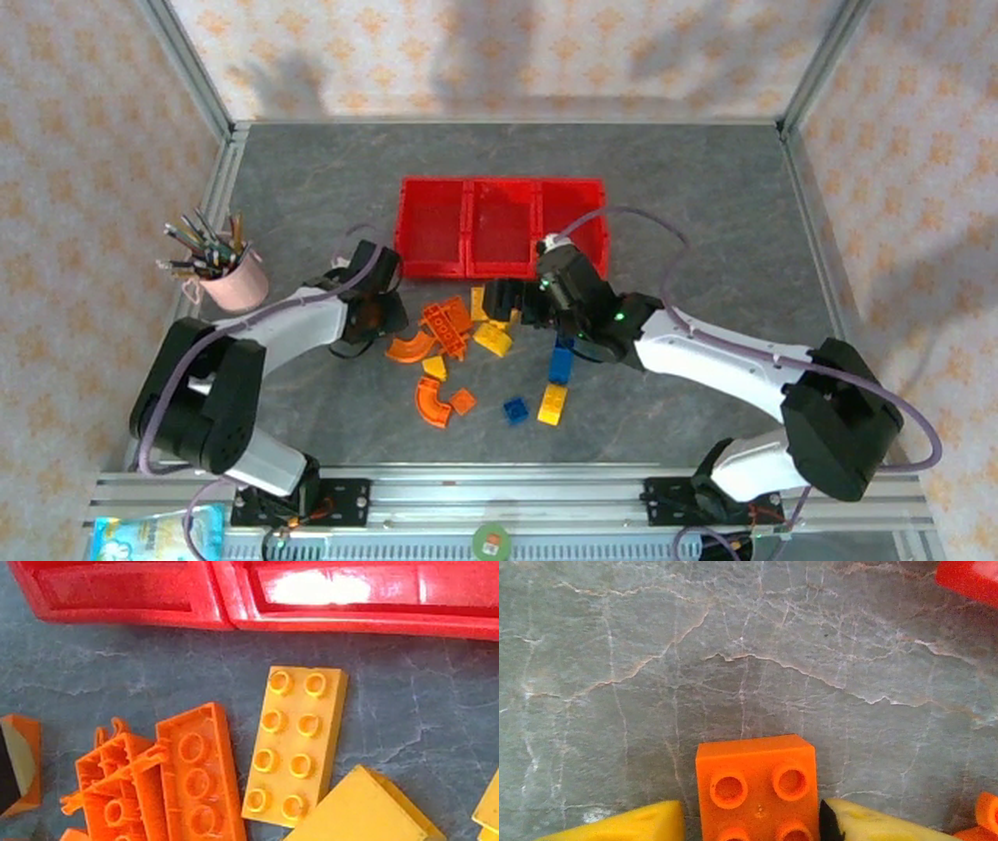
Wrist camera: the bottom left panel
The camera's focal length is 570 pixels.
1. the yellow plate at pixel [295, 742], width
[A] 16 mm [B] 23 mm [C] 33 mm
C
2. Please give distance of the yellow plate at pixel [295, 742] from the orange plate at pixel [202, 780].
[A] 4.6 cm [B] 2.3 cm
A
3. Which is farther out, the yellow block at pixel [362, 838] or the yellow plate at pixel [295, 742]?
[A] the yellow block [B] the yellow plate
B
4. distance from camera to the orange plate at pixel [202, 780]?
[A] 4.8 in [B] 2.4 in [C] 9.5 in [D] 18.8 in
C
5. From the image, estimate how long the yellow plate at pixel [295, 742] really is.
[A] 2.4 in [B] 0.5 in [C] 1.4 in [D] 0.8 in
A
